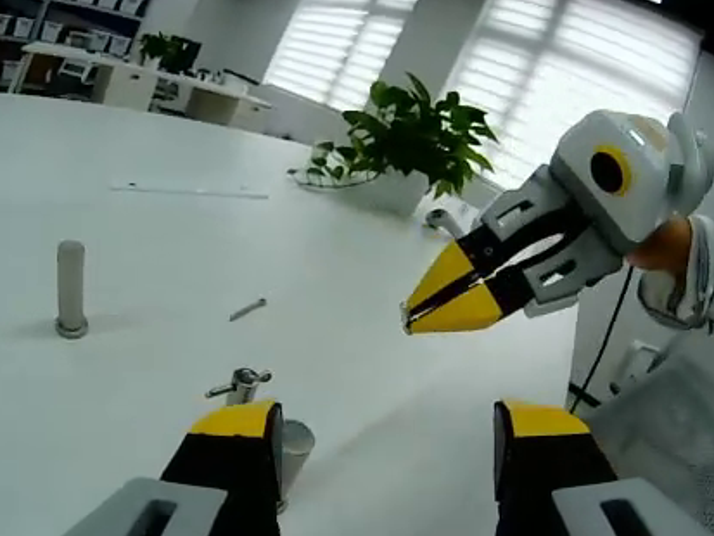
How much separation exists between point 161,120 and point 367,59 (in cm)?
269.2

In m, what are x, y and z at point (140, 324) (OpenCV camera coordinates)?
(-0.165, 0.045, 0.243)

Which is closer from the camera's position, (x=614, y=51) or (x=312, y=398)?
(x=312, y=398)

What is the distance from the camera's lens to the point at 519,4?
208.8cm

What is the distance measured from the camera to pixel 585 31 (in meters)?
1.830

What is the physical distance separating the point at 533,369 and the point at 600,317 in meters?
2.019

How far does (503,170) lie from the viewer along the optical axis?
91.45 inches

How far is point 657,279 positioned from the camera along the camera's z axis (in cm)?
22.3

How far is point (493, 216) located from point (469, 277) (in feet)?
0.131

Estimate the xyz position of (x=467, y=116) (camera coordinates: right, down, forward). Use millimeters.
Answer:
(278, -382, 840)

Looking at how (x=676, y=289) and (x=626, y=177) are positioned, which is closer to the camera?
(x=626, y=177)

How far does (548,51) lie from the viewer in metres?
2.020

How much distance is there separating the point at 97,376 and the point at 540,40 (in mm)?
2938

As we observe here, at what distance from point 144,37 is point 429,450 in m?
3.669

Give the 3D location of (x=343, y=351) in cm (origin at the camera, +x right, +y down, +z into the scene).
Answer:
(-1.3, 7.7, 33.1)

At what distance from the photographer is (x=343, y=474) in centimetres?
20.7

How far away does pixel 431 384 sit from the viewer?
33.6cm

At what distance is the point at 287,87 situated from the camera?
141.54 inches

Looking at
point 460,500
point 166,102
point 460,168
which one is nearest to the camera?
point 460,500

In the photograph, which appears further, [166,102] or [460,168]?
[166,102]

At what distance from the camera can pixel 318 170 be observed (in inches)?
31.53

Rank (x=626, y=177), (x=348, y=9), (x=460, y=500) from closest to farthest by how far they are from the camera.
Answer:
(x=626, y=177) < (x=460, y=500) < (x=348, y=9)

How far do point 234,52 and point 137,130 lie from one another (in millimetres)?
4573
